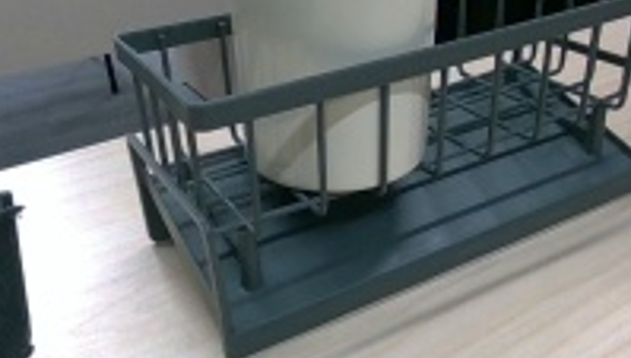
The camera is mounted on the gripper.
distance the basket @ <508, 213> to the point at <496, 302>: 1.8 in
distance the point at <39, 150> to the point at <49, 242>: 64.6 in
distance the point at <271, 80> to the point at <435, 356>: 4.6 in
distance the point at <416, 245> to the point at <42, 112>: 78.4 in
estimated depth of the point at <416, 245>: 11.2 in
front-most of the basket @ <508, 213>, the point at <42, 112>: The basket @ <508, 213>
